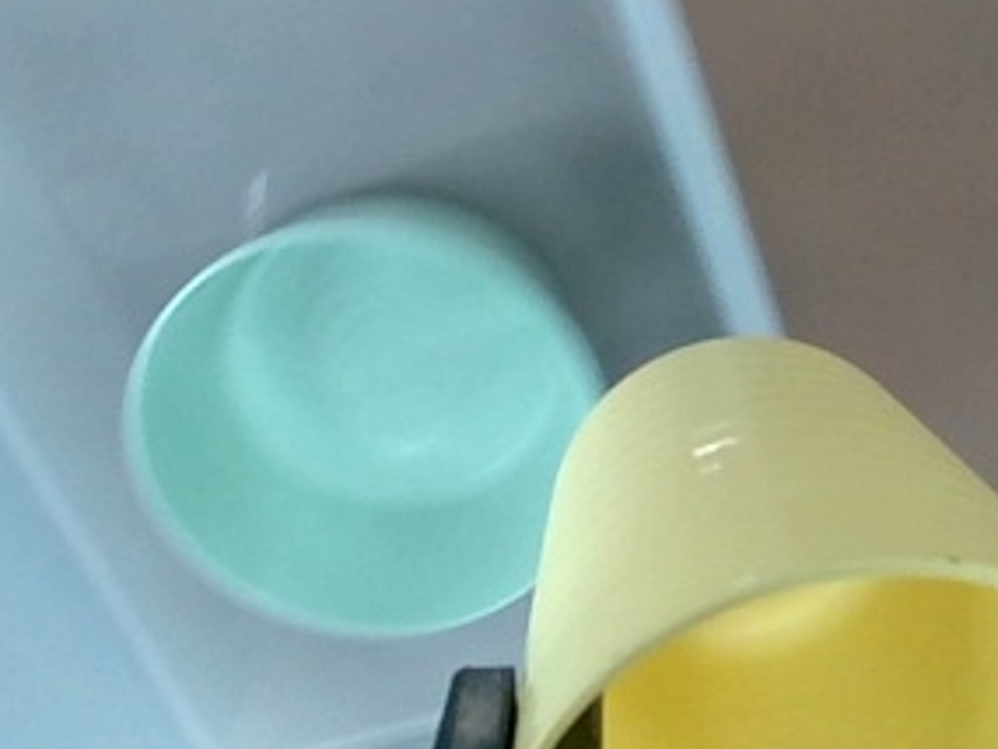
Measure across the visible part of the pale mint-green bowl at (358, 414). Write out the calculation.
Real span ≈ 12.3 cm
Edges: (280, 617), (427, 208)
Span in the image = √((427 − 280)² + (617 − 208)²) = 435 px
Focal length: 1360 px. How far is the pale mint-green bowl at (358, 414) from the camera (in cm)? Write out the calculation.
Distance from the camera = focal length × real span / span in the image = 1360 × 12.3 / 435 = 38.5 cm
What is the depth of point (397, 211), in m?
0.36
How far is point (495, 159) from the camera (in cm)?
36.4
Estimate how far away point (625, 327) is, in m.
0.39
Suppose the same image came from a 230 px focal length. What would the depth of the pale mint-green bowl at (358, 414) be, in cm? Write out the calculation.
Distance from the camera = focal length × real span / span in the image = 230 × 12.3 / 435 = 6.5 cm
